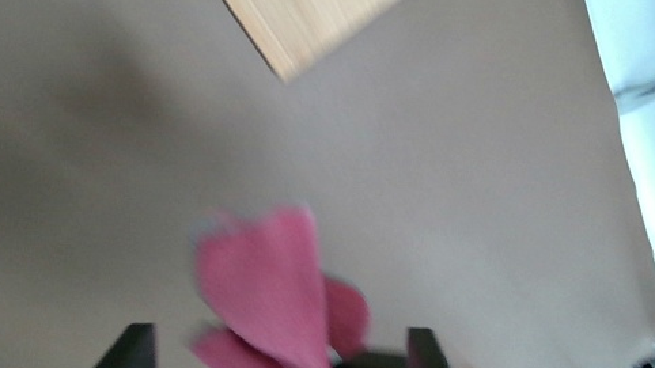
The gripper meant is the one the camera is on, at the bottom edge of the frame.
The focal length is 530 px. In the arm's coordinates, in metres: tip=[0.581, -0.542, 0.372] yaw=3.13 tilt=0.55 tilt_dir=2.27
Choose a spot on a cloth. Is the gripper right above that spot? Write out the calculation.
Cloth: at (271, 303)
Spot straight below the gripper: (235, 262)
Error right in the image ≈ 0.009 m
Error up in the image ≈ -0.011 m
Image right, in the arm's axes = (cos(yaw), sin(yaw)) = (cos(3.13), sin(3.13)) = (-1.000, 0.012)
Image up, in the arm's axes = (-sin(yaw), cos(yaw)) = (-0.012, -1.000)
Move = error right * image right + error up * image up = 0.009 * (-1.000, 0.012) + (-0.011) * (-0.012, -1.000) = (-0.009, 0.011) m
Target = tip + move = (0.581, -0.542) + (-0.009, 0.011) = (0.572, -0.531) m
Length of the move = sqrt((-0.009)^2 + 0.011^2) = 0.014 m
Lined up (within 0.02 m)? 0.014 < 0.02, so yes
